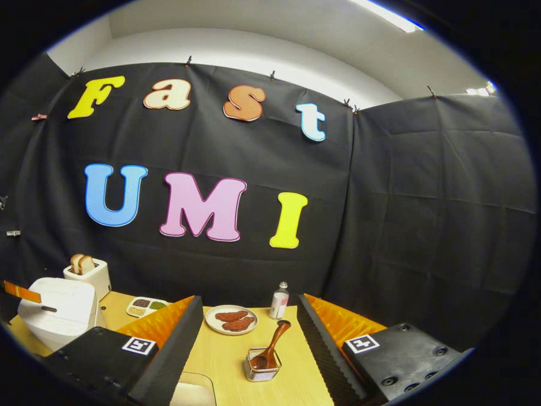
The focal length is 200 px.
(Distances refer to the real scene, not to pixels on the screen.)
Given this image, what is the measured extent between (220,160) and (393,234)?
3.040ft

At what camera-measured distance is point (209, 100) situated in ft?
2.63

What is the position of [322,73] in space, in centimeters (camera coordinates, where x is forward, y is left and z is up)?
(116.5, -45.3, 117.5)

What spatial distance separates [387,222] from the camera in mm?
862

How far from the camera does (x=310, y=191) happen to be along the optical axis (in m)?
1.00

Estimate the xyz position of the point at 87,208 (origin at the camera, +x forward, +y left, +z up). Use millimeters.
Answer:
(575, 817, -11)

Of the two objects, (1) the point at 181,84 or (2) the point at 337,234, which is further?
(2) the point at 337,234

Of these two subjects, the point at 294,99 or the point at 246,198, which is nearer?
the point at 246,198

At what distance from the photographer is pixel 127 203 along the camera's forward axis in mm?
669

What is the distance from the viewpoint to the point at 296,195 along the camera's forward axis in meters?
0.96

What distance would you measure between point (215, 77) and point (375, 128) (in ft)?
3.36

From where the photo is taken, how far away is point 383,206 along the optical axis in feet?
2.99

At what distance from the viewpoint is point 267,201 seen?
0.90 m

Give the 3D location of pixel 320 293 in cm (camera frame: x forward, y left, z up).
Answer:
(102.2, -31.9, -60.8)

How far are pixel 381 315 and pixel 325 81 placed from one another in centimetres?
175.7

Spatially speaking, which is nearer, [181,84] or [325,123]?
[181,84]

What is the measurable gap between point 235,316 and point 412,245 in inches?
33.95

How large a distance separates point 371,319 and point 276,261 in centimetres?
64.0

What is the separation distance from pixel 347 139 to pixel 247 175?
76.3 cm

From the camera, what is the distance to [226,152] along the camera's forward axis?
2.732 feet

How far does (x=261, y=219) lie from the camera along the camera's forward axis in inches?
34.97

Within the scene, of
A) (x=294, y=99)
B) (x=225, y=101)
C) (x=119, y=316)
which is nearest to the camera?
(x=119, y=316)

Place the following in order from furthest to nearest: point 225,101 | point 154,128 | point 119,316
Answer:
point 225,101, point 154,128, point 119,316
